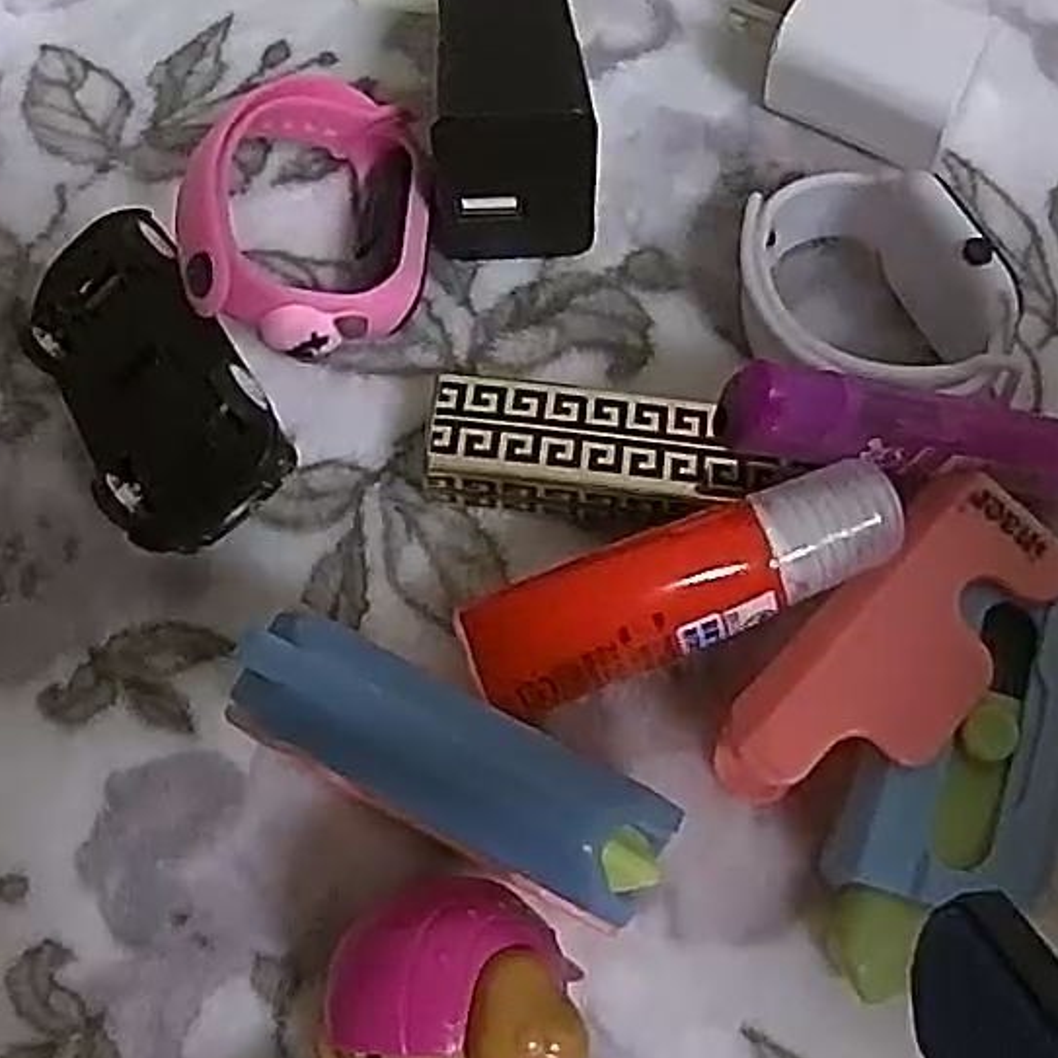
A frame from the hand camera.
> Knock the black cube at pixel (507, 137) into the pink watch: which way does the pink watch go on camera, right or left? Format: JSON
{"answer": "left"}
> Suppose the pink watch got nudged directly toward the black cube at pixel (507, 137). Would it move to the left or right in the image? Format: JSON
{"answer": "right"}
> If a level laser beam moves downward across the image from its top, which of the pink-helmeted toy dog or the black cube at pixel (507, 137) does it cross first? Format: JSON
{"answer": "the black cube"}
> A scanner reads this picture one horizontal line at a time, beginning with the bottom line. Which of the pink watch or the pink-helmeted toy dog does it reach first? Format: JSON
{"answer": "the pink-helmeted toy dog"}
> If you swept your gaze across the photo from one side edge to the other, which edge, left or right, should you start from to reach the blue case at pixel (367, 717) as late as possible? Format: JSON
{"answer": "right"}
